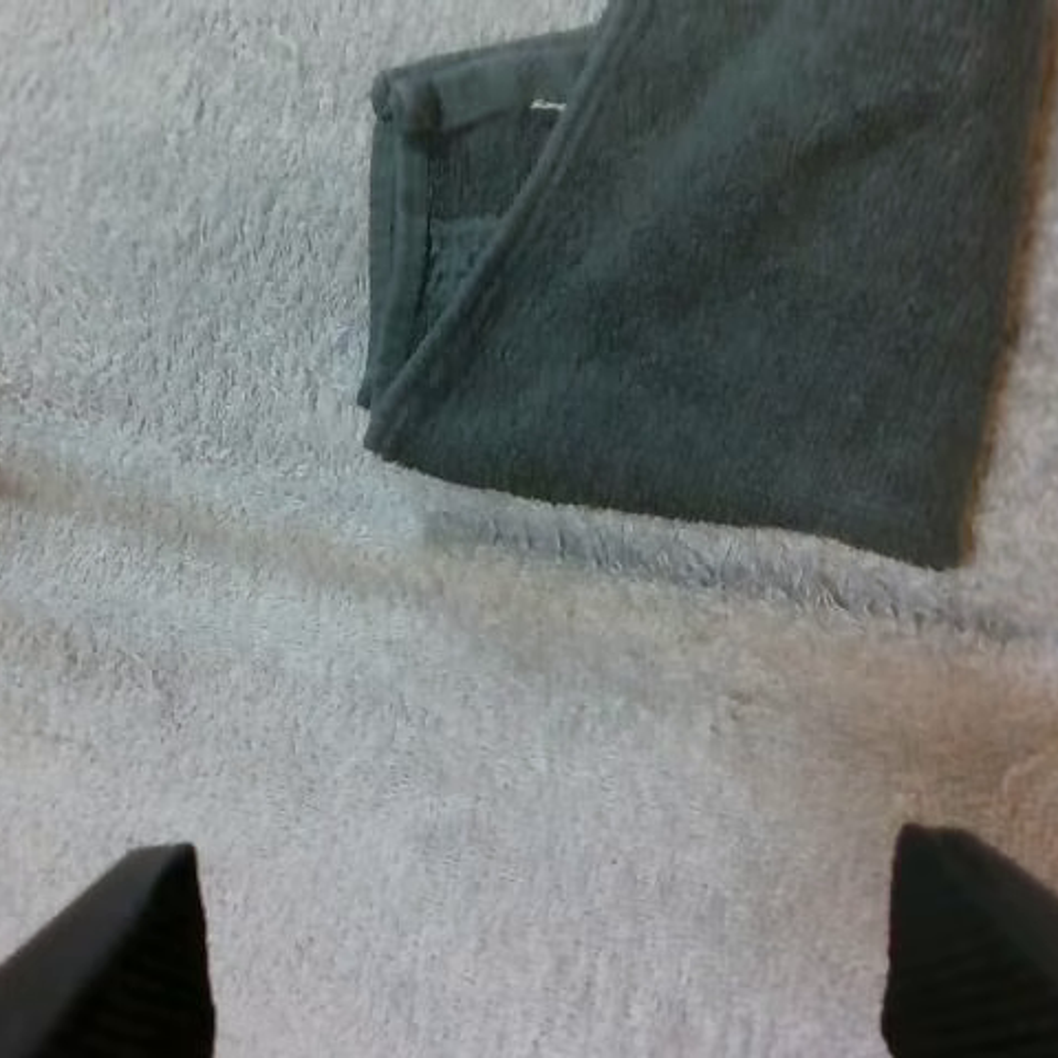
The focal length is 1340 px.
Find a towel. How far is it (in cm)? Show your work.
Position in the image: (695, 243)
Edges: (371, 196), (1008, 287)
Apparent size = √((1008 - 371)² + (287 - 196)²) = 643 px
Real size ≈ 16.6 cm
Distance from the camera = focal length × real size / apparent size = 1340 × 16.6 / 643 = 34.6 cm
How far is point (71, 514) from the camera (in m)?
0.406
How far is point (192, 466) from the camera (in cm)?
39.0
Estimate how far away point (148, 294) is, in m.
0.400
